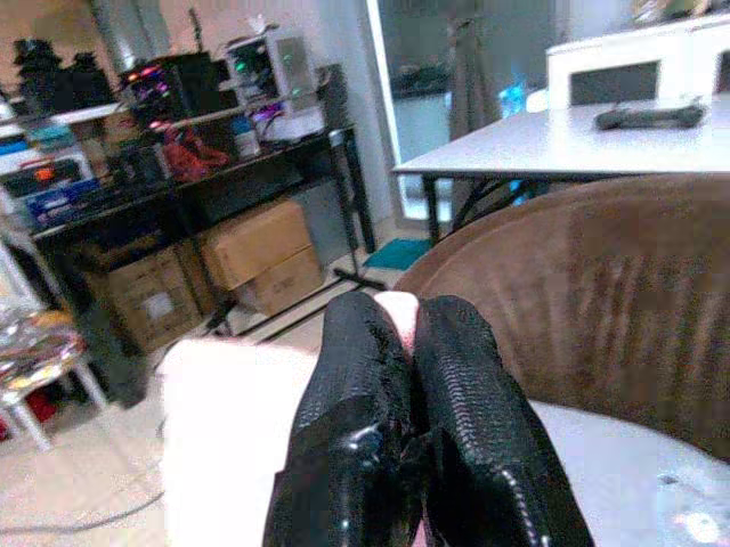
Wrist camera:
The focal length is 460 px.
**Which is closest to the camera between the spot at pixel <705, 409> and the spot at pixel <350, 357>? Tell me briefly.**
The spot at pixel <350, 357> is closer to the camera.

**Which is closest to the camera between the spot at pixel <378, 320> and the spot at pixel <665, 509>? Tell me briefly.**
The spot at pixel <378, 320> is closer to the camera.

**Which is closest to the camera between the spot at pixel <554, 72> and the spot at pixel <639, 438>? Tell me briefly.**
The spot at pixel <639, 438> is closer to the camera.

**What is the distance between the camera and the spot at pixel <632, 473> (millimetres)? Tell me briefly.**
I'd estimate 477 mm.

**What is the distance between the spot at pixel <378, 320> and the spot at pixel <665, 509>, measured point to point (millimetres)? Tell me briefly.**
Approximately 505 mm.

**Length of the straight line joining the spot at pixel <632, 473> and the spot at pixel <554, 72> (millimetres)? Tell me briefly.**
Estimated: 1243 mm.

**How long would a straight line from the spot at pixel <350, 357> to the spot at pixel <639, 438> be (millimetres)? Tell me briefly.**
The distance is about 579 mm.

